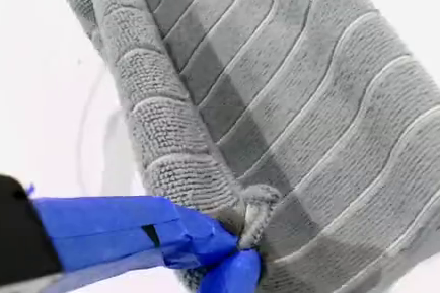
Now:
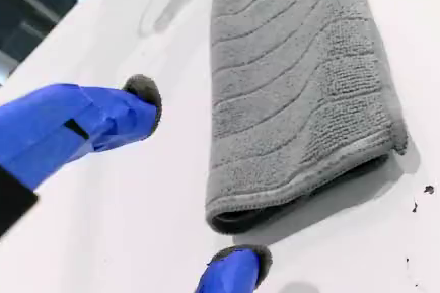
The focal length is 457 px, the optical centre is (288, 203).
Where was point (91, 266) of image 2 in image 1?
out of view
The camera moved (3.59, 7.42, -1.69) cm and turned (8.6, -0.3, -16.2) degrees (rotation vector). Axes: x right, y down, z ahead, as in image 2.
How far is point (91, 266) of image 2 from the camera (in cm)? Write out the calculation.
Match in image 1: out of view, so can't triangulate
Estimated depth ~ 27.2 cm
